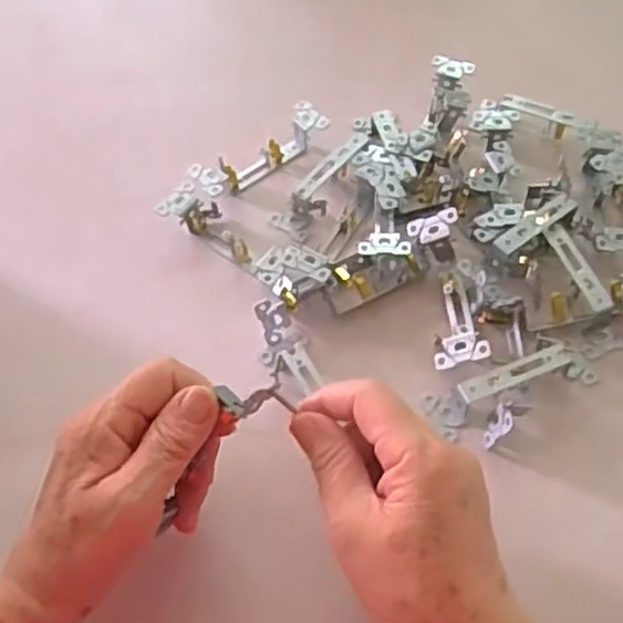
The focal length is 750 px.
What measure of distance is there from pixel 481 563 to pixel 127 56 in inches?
19.91

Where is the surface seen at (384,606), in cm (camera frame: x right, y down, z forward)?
(3.1, 12.5, 31.2)

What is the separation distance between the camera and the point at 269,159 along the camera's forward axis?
55.3cm

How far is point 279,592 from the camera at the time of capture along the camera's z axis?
40.7 cm

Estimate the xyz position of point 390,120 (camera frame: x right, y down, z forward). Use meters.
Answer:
(0.057, -0.139, 0.547)

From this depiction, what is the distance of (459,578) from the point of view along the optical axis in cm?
30.8

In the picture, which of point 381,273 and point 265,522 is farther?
point 381,273

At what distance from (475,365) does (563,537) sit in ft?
0.360

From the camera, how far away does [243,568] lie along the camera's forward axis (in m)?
0.413

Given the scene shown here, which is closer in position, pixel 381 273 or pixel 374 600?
pixel 374 600

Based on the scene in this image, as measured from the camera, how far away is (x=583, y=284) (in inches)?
18.23

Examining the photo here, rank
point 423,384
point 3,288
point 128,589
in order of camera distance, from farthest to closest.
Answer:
1. point 3,288
2. point 423,384
3. point 128,589

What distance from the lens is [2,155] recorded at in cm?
59.0

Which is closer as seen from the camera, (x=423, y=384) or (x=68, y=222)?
(x=423, y=384)

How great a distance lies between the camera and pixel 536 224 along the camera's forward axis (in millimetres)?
483

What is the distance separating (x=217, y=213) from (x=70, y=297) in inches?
4.61

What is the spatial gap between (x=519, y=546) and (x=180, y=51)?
0.471m

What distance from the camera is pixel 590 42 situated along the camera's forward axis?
62.7 cm

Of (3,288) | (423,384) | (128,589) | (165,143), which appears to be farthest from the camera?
(165,143)

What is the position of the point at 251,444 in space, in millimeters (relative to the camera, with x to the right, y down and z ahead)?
(-35, 79, 444)

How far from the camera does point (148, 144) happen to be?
58.7cm

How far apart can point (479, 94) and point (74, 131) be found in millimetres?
322

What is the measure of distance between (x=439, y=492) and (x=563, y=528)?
12.8cm
